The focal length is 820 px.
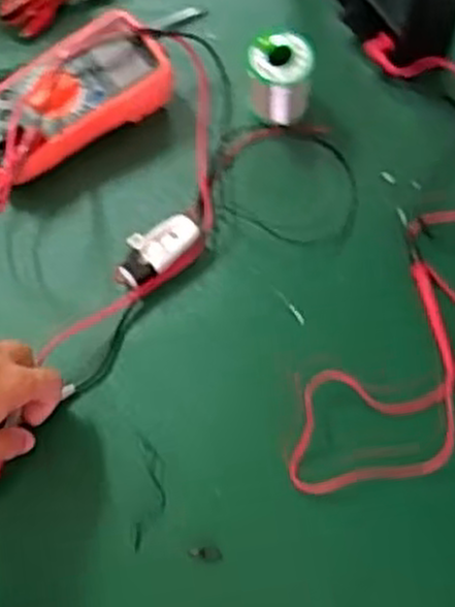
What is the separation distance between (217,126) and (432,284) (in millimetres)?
233

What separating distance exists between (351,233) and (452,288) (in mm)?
93

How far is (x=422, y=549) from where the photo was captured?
0.589 meters

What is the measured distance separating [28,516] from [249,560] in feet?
0.545

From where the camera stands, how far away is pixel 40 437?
0.617 m

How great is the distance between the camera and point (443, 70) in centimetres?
71.4

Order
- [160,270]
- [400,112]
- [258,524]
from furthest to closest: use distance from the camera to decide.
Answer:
[400,112] > [160,270] > [258,524]

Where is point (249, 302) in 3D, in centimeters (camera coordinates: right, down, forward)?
(1.8, 0.0, 66.1)

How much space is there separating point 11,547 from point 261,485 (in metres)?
0.188

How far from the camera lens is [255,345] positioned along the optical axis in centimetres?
64.8

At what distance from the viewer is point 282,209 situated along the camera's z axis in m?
0.689

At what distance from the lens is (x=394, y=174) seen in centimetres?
70.0

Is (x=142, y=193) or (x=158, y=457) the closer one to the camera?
(x=158, y=457)

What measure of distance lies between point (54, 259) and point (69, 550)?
235mm

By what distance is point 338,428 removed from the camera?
0.610m

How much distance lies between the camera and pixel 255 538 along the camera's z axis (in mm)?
592

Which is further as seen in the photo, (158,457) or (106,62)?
(106,62)

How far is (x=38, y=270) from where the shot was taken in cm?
67.0

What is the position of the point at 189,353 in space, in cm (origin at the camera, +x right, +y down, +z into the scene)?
(-3.0, 4.0, 64.9)

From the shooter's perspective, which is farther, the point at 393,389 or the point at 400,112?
the point at 400,112

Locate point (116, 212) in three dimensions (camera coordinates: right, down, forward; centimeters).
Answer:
(-9.3, -7.5, 69.8)

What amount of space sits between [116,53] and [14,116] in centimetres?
9.9

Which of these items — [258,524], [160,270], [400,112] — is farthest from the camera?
[400,112]
